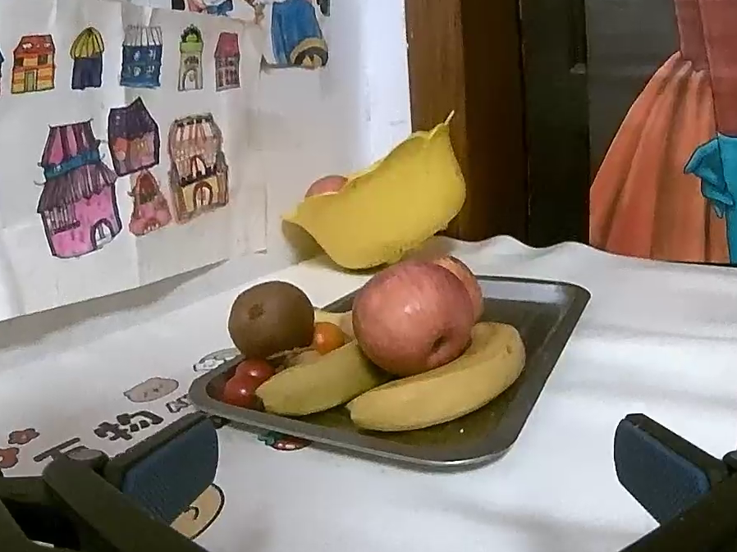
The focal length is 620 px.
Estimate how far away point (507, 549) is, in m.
0.229
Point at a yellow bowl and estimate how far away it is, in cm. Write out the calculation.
Pixel: (397, 204)
Edge pixels: (321, 247), (459, 165)
Apparent span = sqrt((459 - 321)^2 + (247 - 165)^2) = 161 px
Actual span ≈ 16.8 cm
Depth = focal length * actual span / apparent span = 620 * 16.8 / 161 = 64.7 cm
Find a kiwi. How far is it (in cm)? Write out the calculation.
Pixel: (269, 319)
Edge pixels: (228, 331), (311, 306)
Apparent span = sqrt((311 - 228)^2 + (331 - 306)^2) = 87 px
Actual span ≈ 5.6 cm
Depth = focal length * actual span / apparent span = 620 * 5.6 / 87 = 39.9 cm
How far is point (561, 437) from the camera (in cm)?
31.4
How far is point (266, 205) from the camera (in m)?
0.674
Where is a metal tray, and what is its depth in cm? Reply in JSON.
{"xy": [542, 312], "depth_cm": 50.7}
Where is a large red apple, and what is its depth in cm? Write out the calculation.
Pixel: (415, 319)
Edge pixels: (357, 341), (469, 293)
Apparent span = sqrt((469 - 357)^2 + (341 - 293)^2) = 122 px
Actual span ≈ 6.8 cm
Depth = focal length * actual span / apparent span = 620 * 6.8 / 122 = 34.6 cm
